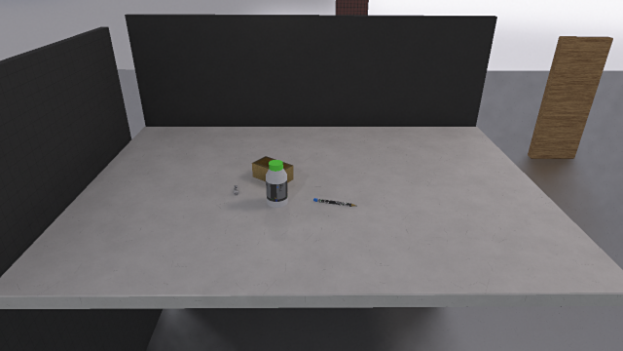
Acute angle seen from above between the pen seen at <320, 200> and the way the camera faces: 75°
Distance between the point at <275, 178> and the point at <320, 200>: 11.7 cm
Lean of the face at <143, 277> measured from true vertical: 90°
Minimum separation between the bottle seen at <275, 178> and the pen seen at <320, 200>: 5.8 cm
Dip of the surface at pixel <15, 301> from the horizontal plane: 89°
